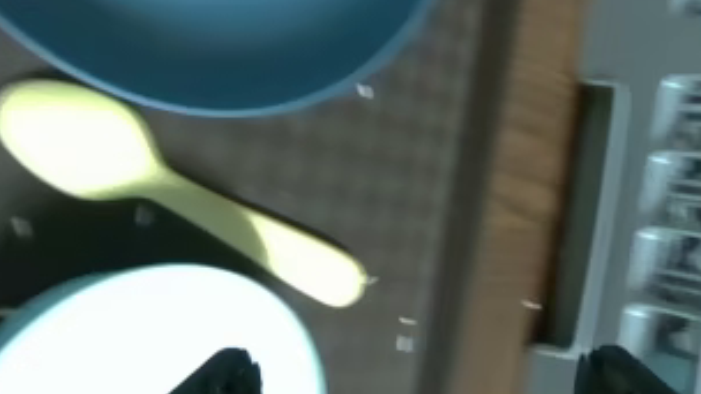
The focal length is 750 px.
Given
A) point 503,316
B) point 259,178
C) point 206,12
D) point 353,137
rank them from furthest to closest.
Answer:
point 503,316, point 353,137, point 259,178, point 206,12

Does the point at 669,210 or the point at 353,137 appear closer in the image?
the point at 353,137

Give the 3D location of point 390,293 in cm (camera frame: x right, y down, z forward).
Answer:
(1.9, 4.4, 35.1)

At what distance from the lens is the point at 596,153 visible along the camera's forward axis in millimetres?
409

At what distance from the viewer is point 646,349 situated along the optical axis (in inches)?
14.92

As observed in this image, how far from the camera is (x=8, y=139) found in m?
0.240

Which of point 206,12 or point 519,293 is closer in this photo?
point 206,12

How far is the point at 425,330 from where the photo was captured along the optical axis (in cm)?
36.7

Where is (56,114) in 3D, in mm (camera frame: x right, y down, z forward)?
(-93, -27, 244)

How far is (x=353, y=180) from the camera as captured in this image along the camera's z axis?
12.98 inches

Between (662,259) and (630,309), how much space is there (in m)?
0.031

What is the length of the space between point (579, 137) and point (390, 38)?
0.198 meters

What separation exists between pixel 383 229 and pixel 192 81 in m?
0.129

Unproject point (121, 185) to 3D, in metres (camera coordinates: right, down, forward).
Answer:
(-0.078, -0.005, 0.264)

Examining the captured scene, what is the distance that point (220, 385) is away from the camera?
84 mm

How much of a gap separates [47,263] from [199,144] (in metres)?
0.065

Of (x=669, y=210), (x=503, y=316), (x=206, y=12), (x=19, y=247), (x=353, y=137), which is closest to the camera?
(x=19, y=247)

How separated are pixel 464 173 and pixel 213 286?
0.536 ft

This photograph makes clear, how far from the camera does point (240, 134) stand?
294 millimetres

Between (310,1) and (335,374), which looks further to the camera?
(335,374)

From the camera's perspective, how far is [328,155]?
320mm

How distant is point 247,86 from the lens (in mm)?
255

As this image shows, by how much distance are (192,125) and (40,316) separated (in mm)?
93
